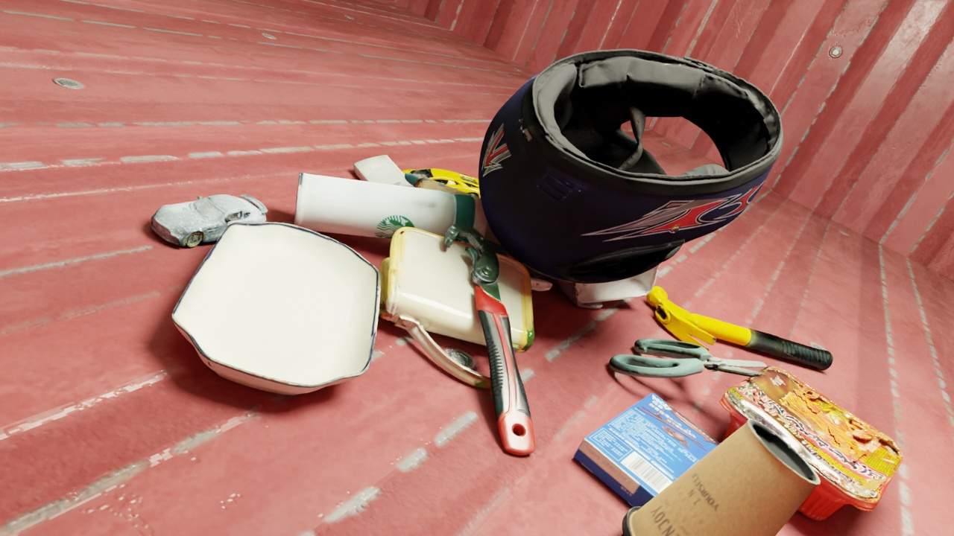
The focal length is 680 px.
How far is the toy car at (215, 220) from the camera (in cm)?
70.8
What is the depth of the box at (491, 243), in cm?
91.4
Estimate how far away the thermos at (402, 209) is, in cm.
81.1
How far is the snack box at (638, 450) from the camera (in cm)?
64.7
